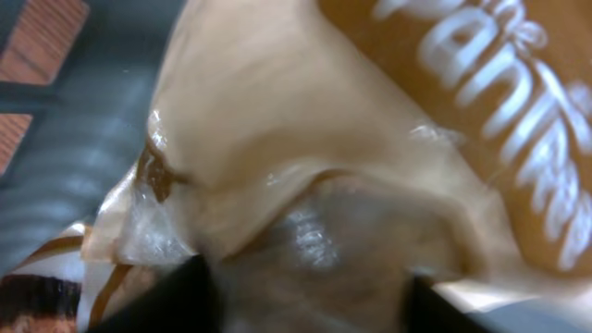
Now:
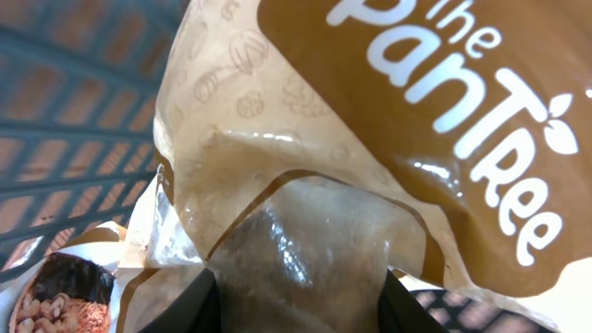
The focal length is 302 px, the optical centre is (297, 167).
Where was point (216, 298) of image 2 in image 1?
on the gripper
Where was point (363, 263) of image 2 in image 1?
moved
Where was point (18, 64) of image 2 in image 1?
out of view
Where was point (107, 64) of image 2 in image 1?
out of view
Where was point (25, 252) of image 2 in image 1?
out of view
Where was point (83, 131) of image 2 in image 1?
out of view
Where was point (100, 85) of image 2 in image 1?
out of view
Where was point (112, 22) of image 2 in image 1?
out of view
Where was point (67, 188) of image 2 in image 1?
out of view
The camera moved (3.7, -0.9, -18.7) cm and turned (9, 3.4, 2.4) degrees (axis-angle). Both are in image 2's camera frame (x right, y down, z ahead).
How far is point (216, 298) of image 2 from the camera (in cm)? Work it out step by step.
Match in image 1: it moves with the camera, so can't triangulate
Depth ≈ 7.8 cm
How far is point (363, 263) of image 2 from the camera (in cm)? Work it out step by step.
Match in image 1: it moved, so can't triangulate
Depth ≈ 7.8 cm
